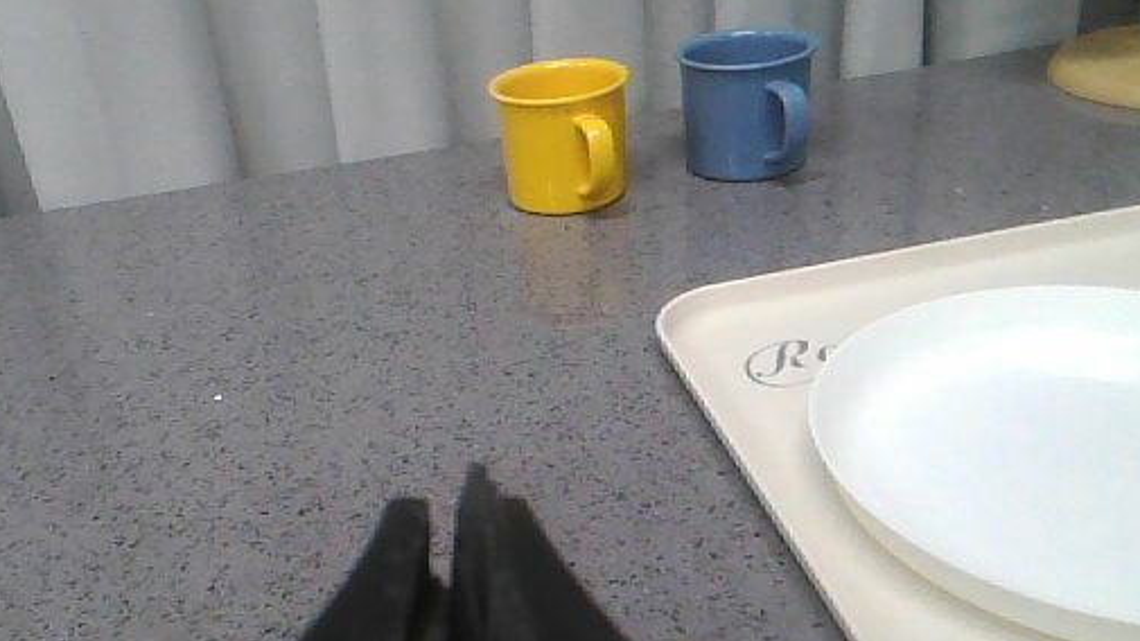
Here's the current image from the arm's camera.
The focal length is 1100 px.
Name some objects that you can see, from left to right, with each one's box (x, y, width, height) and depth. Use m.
yellow mug: [488, 56, 142, 158]; 0.580 m
blue mug: [677, 29, 142, 152]; 0.594 m

